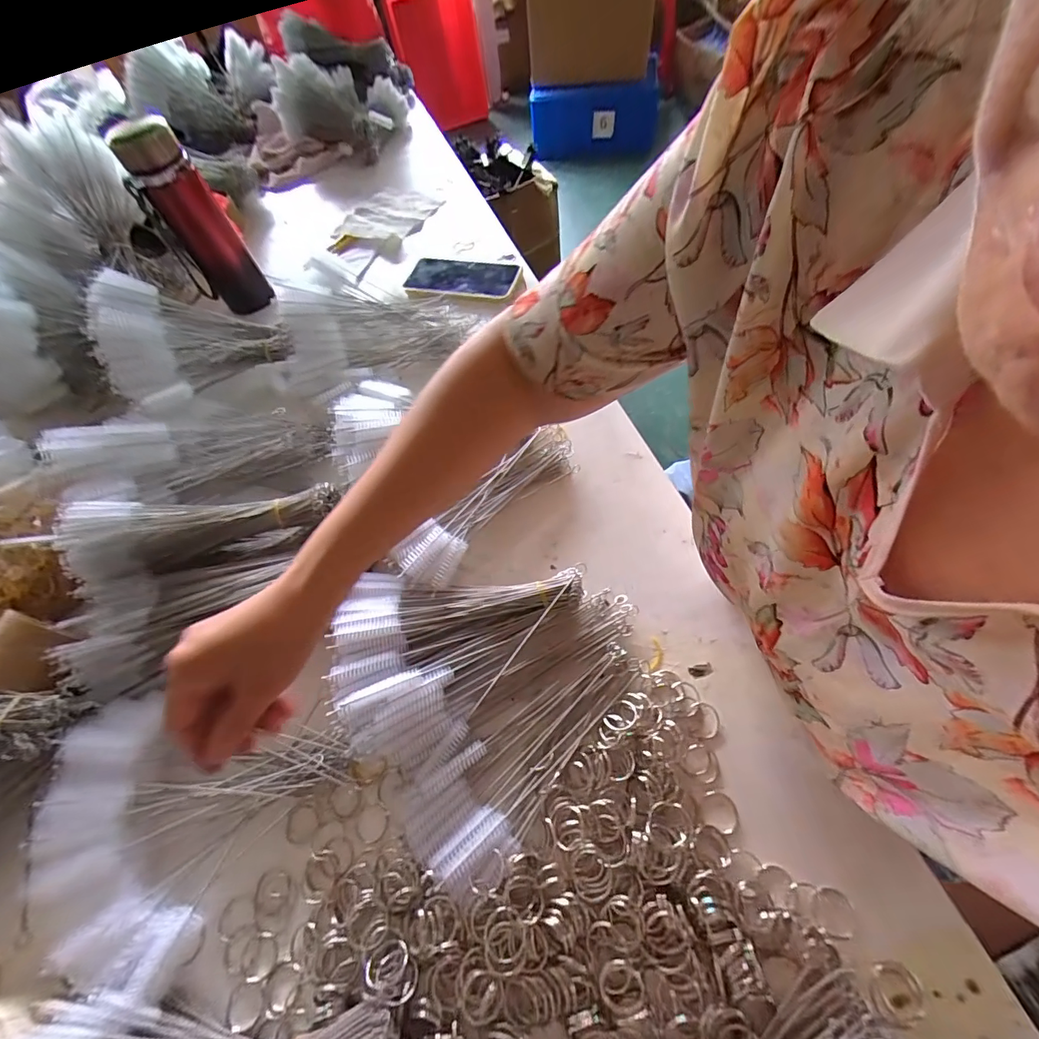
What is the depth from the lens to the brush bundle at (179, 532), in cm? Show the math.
Edges: (52, 532), (330, 510)
True size across the view ≈ 24.8 cm
Apparent size = √((330 − 52)² + (532 − 510)²) = 279 px
Focal length ≈ 450 px
Depth = focal length × true size / apparent size = 450 × 24.8 / 279 = 40.0 cm
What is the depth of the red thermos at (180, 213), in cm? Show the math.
Edges: (125, 120), (254, 313)
True size across the view ≈ 30.3 cm
Apparent size = √((254 − 125)² + (313 − 120)²) = 232 px
Depth = focal length × true size / apparent size = 450 × 30.3 / 232 = 58.8 cm
